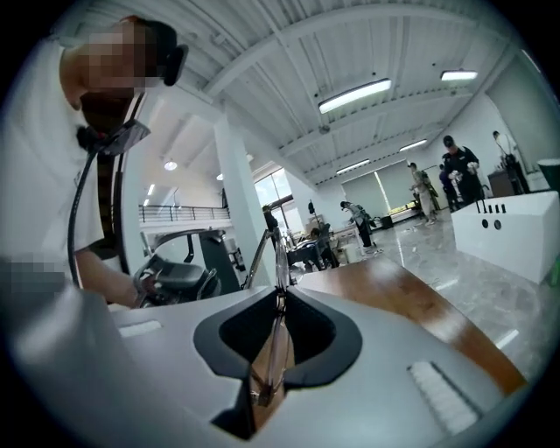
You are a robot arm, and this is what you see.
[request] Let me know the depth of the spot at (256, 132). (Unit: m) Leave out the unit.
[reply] 1.87
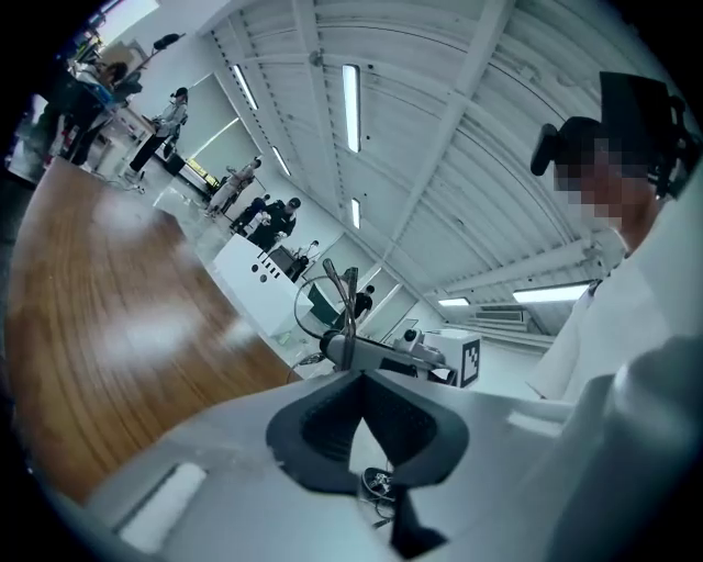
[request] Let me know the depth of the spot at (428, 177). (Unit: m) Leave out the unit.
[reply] 1.78
